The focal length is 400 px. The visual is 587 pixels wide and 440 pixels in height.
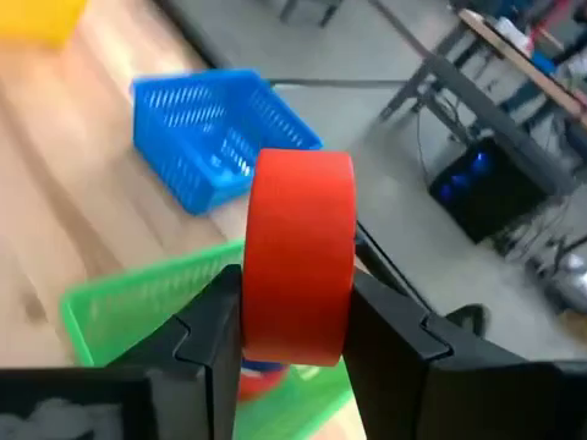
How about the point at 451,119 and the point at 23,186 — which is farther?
the point at 451,119

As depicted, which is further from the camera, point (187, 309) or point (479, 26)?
point (479, 26)

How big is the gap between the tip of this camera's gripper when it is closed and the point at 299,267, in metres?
0.02

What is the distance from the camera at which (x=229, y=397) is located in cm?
7.6

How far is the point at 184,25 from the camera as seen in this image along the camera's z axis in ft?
1.59

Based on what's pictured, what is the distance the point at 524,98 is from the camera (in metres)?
3.14

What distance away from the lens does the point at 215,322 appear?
7.1 centimetres

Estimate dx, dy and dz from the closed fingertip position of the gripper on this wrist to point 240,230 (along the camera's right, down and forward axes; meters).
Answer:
(-0.047, -0.009, 0.230)

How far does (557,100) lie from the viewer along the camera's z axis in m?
2.31

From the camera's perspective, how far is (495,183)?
2.39 m

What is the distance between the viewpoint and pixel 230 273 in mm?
97

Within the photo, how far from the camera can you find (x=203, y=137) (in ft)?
1.27

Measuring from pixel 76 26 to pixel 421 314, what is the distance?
1.481 feet

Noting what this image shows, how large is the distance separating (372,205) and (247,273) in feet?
7.14

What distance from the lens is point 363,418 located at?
8.7 centimetres

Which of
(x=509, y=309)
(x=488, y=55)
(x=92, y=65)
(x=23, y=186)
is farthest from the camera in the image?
(x=488, y=55)

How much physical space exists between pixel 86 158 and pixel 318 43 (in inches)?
130.00

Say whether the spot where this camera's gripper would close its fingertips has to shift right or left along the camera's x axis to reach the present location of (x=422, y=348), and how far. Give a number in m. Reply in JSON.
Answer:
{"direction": "right", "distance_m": 0.020}

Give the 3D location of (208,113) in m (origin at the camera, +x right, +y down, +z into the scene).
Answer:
(-0.085, -0.106, 0.389)

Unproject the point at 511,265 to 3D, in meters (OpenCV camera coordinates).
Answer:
(1.387, 0.293, 2.667)

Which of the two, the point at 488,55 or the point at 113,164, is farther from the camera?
the point at 488,55

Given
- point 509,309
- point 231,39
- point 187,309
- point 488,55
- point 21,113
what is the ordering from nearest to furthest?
point 187,309, point 21,113, point 509,309, point 231,39, point 488,55

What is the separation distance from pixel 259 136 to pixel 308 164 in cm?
32.7

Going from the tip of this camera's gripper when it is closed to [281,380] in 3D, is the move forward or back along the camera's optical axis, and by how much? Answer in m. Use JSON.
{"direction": "forward", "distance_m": 0.163}

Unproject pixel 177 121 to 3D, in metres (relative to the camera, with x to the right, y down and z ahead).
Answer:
(-0.107, -0.091, 0.359)

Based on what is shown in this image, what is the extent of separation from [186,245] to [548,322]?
2.75 m

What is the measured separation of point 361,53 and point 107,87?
11.851 feet
